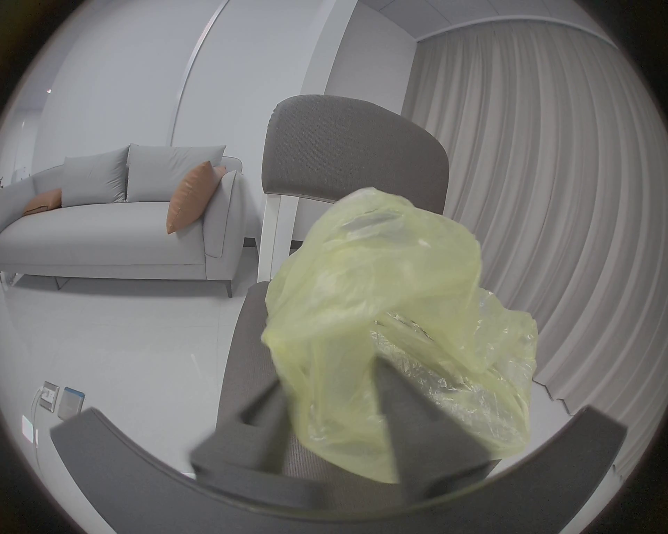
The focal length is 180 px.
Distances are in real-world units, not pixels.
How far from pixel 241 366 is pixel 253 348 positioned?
0.088ft

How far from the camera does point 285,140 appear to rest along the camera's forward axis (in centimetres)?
24.6

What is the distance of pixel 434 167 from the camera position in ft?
1.063

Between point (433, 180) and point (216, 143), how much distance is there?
1589mm

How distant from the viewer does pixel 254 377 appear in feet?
0.513

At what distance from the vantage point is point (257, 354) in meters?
0.183

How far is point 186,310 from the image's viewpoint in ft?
2.322

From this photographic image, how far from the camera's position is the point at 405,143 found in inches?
11.49

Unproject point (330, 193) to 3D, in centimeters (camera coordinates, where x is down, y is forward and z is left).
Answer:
(-12.8, 29.5, 0.6)

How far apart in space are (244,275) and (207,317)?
435 mm

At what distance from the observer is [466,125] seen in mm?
999

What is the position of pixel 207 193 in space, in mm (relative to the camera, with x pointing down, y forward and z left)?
(-300, 597, 508)

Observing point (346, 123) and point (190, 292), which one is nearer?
point (346, 123)

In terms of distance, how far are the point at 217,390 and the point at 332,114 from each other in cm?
79.4

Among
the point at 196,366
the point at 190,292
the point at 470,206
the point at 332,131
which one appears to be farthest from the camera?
the point at 470,206

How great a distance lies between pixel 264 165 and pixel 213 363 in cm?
67.5

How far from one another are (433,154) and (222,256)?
871mm

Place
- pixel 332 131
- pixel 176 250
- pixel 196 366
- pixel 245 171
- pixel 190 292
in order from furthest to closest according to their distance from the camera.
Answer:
pixel 245 171 → pixel 190 292 → pixel 176 250 → pixel 196 366 → pixel 332 131

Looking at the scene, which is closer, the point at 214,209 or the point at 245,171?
the point at 214,209

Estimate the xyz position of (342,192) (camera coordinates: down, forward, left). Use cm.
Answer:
(-13.1, 29.9, -1.4)

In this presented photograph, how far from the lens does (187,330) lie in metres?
0.616

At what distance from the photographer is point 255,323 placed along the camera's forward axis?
0.229 metres
